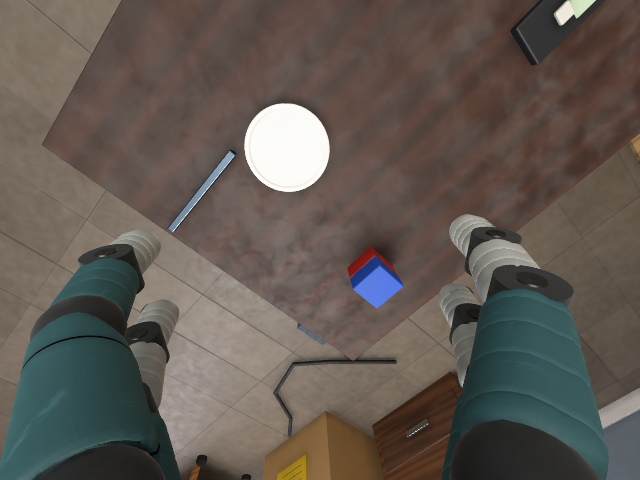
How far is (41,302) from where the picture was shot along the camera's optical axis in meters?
1.40

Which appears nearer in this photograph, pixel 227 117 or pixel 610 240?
pixel 227 117

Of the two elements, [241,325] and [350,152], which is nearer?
[350,152]

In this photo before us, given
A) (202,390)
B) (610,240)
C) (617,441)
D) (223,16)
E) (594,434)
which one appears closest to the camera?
(594,434)

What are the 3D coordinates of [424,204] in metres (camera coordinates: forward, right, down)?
(0.394, 0.146, -0.050)

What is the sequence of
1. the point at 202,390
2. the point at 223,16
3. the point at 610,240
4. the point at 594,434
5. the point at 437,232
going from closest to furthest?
the point at 594,434
the point at 223,16
the point at 437,232
the point at 610,240
the point at 202,390

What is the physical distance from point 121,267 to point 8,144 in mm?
1582

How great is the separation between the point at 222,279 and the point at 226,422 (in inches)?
42.73

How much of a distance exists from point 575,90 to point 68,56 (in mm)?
1449

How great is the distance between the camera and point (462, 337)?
11.1 cm

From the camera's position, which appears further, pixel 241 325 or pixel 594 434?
pixel 241 325

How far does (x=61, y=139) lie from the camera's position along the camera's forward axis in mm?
337

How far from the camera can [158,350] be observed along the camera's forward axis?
110 millimetres

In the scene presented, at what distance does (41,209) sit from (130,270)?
1.60 metres

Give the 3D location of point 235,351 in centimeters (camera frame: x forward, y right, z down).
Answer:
(159.1, -47.7, 62.9)

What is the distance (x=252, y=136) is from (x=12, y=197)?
1480 millimetres

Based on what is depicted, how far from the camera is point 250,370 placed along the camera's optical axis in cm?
165.6

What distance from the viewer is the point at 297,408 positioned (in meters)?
1.81

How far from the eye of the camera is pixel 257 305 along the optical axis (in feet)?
4.83

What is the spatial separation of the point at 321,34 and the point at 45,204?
1.48 metres

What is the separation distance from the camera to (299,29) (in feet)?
1.00

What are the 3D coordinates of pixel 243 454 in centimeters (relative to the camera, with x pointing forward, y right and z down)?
(197.5, -53.6, 150.2)

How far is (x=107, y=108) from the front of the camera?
0.33m
